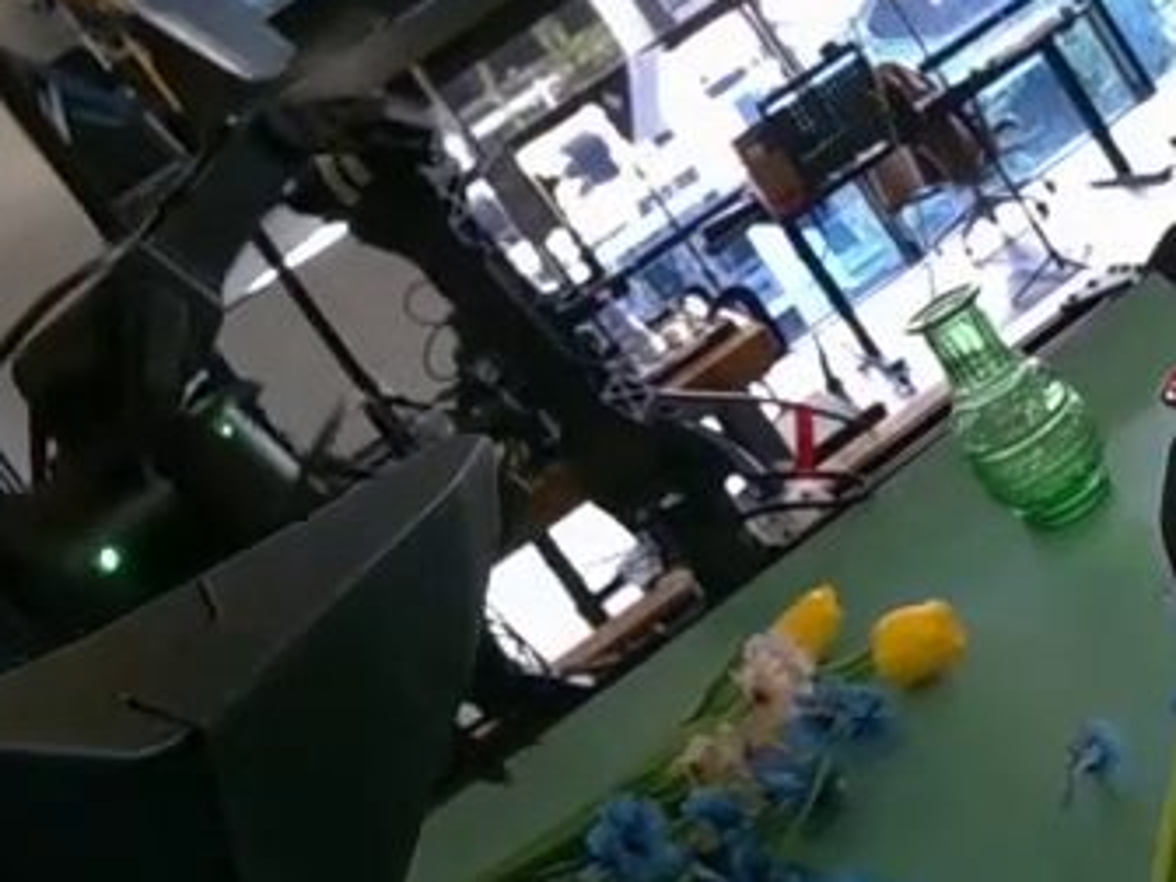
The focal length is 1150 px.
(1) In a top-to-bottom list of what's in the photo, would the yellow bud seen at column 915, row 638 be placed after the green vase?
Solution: yes
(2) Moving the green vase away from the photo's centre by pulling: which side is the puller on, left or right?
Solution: right
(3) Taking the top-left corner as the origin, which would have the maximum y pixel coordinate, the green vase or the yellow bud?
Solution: the yellow bud
